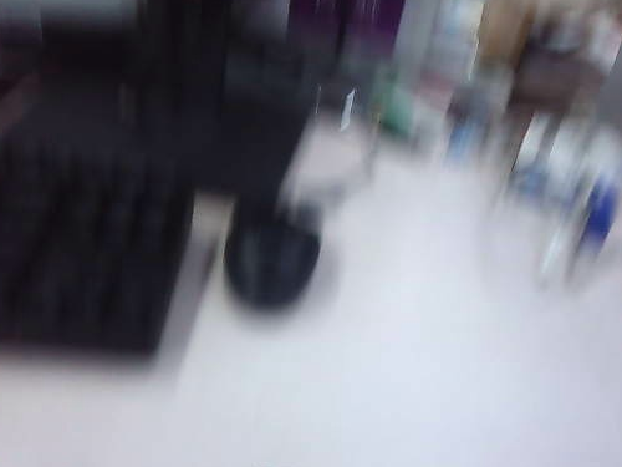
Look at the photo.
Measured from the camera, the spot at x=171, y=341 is 318mm away.
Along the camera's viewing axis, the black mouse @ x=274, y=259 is 346mm out.
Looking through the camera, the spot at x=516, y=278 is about 430mm away.
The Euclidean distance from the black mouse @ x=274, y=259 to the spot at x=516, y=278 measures 201mm.
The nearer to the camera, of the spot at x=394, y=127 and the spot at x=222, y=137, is the spot at x=222, y=137.
